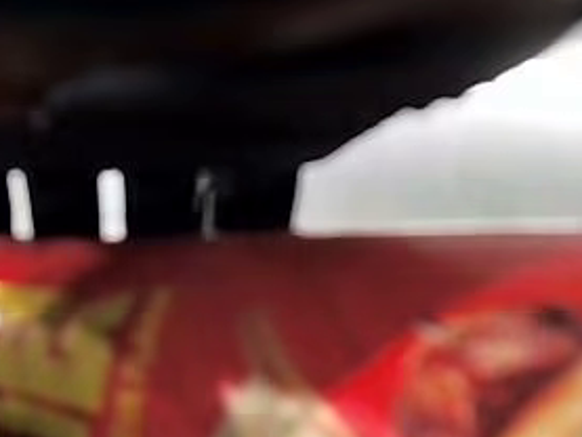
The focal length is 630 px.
Estimate the distance from the camera to the surface at (333,5). -> roughly 0.059 m
Camera distance of the surface at (171,362)? -> roughly 0.068 m
how far away is the surface at (146,38) from the camera in this shot -> roughly 0.055 m
Need depth of the surface at (477,263) from the camera. -> roughly 0.076 m
Estimate depth: the surface at (333,351). -> roughly 0.069 m
Tell me how far into the scene the surface at (469,429) sits, measured from the camera. -> roughly 0.065 m
How far off is the surface at (242,259) from whoever took this picture? -> roughly 0.079 m
